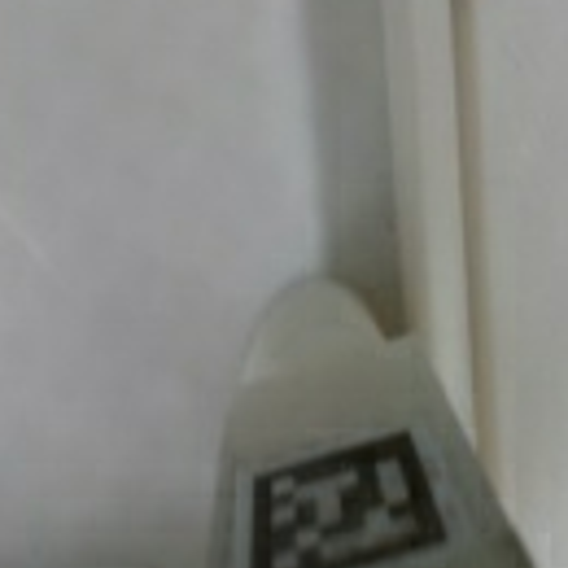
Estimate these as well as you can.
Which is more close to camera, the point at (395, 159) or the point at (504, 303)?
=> The point at (504, 303), it seems.
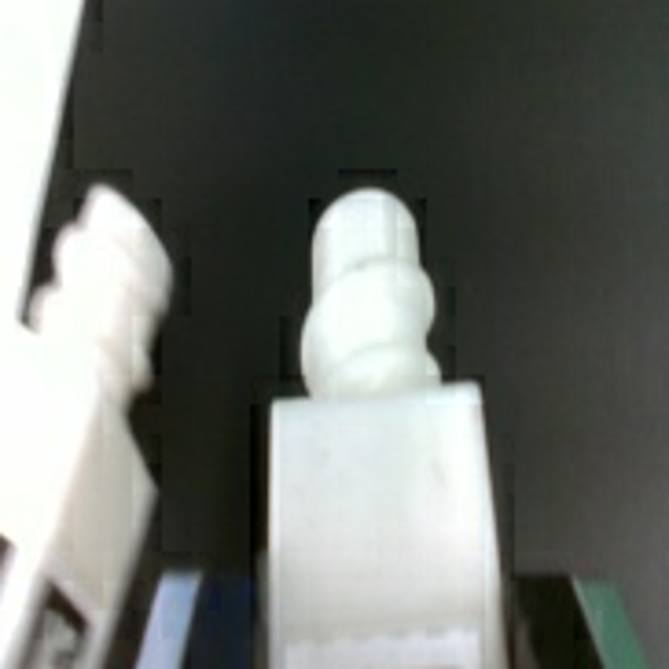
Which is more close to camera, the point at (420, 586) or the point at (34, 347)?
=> The point at (420, 586), it seems.
